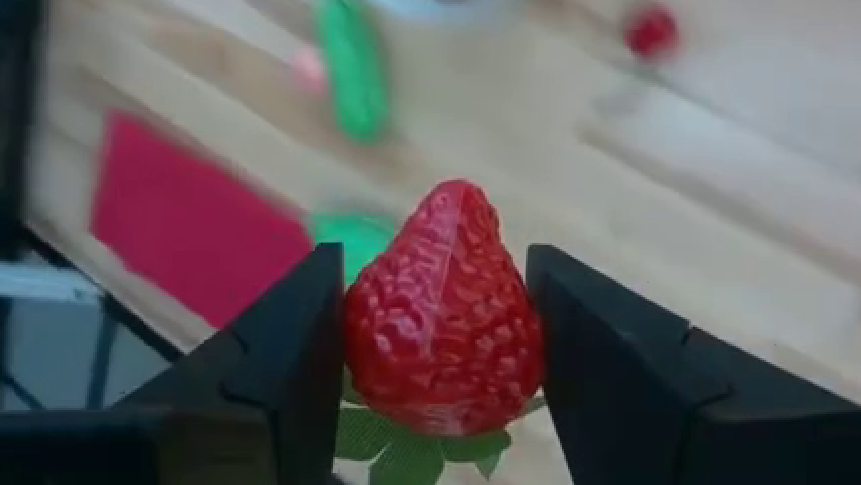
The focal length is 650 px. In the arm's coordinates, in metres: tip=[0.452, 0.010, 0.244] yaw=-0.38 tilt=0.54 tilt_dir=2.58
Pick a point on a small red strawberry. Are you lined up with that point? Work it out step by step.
Small red strawberry: pixel (444, 331)
Going straight down, the gripper lands at: (453, 275)
Gap right in the image ≈ 0.007 m
Gap up in the image ≈ -0.001 m
Image right, in the arm's axes = (cos(yaw), sin(yaw)) = (cos(-0.38), sin(-0.38)) = (0.929, -0.371)
Image up, in the arm's axes = (-sin(yaw), cos(yaw)) = (0.371, 0.929)
Move = gap right * image right + gap up * image up = 0.007 * (0.929, -0.371) + (-0.001) * (0.371, 0.929) = (0.006, -0.004) m
New position = tip + move = (0.452, 0.010) + (0.006, -0.004) = (0.458, 0.006) m
Length of the move = sqrt(0.006^2 + (-0.004)^2) = 0.007 m
Lined up (within 0.02 m)? 0.007 < 0.02, so yes
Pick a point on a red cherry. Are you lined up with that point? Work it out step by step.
Red cherry: pixel (652, 28)
Going straight down, the gripper lands at: (453, 275)
Gap right in the image ≈ -0.008 m, after correcting for the viewing angle (in raw pixels, the point is right of the landing spot)
Gap up in the image ≈ 0.030 m
Image right, in the arm's axes = (cos(yaw), sin(yaw)) = (cos(-0.38), sin(-0.38)) = (0.929, -0.371)
Image up, in the arm's axes = (-sin(yaw), cos(yaw)) = (0.371, 0.929)
Move = gap right * image right + gap up * image up = -0.008 * (0.929, -0.371) + 0.030 * (0.371, 0.929) = (0.004, 0.031) m
New position = tip + move = (0.452, 0.010) + (0.004, 0.031) = (0.456, 0.041) m
Length of the move = sqrt(0.004^2 + 0.031^2) = 0.031 m
Lined up (within 0.02 m)? 0.031 >= 0.02, so no
